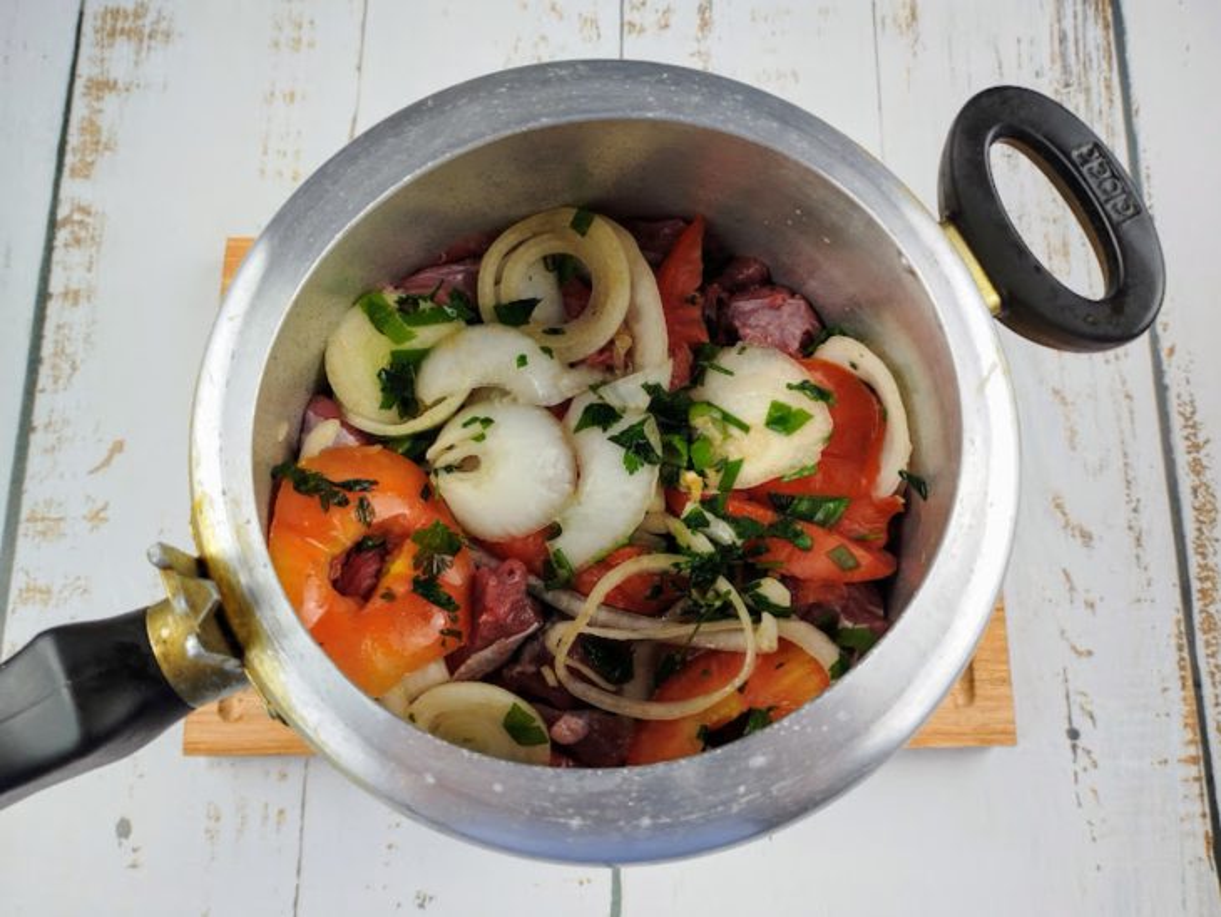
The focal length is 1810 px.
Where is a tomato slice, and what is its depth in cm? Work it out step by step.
Pixel: (395, 596)
Opposite edges: (328, 449), (405, 673)
Size in pixels = sqrt((405 - 328)^2 + (673 - 449)^2) = 237 px
True size ≈ 7.0 cm
Depth = focal length * true size / size in pixels = 1810 * 7.0 / 237 = 53.5 cm
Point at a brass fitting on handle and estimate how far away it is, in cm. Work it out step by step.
Pixel: (191, 631)
Opposite edges: (166, 544), (211, 700)
Size in pixels = sqrt((211 - 166)^2 + (700 - 544)^2) = 162 px
True size ≈ 4.5 cm
Depth = focal length * true size / size in pixels = 1810 * 4.5 / 162 = 50.3 cm
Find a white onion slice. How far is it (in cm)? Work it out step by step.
Pixel: (651, 705)
Opposite edges: (559, 650), (755, 648)
Size in pixels = sqrt((755 - 559)^2 + (650 - 648)^2) = 196 px
True size ≈ 5.9 cm
Depth = focal length * true size / size in pixels = 1810 * 5.9 / 196 = 54.5 cm
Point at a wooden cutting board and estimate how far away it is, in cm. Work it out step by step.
Pixel: (945, 727)
Opposite edges: (203, 706), (1012, 700)
Size in pixels = sqrt((1012 - 203)^2 + (706 - 700)^2) = 809 px
True size ≈ 29.3 cm
Depth = focal length * true size / size in pixels = 1810 * 29.3 / 809 = 65.6 cm
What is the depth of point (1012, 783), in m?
0.69
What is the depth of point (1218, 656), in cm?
70.4
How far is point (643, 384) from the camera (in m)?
0.56
